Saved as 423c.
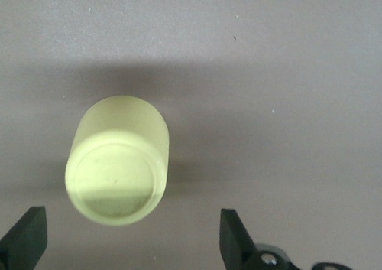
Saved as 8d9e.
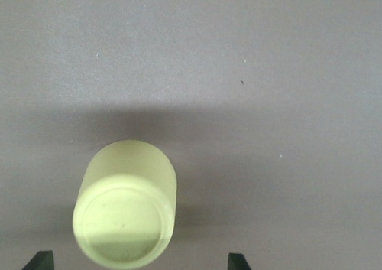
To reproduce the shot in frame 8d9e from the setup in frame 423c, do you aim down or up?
Up
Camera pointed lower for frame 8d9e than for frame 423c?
No
